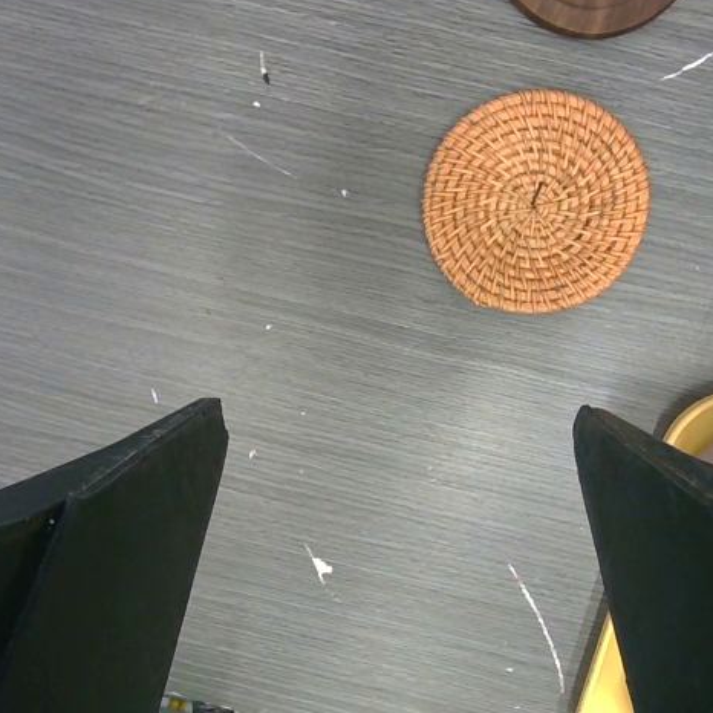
In the pointing direction, the distance still to close between the jaws and the wicker coaster at (x=537, y=181) is 14.2 cm.
The lateral correction needed for the wicker coaster at (x=537, y=181) is to the right.
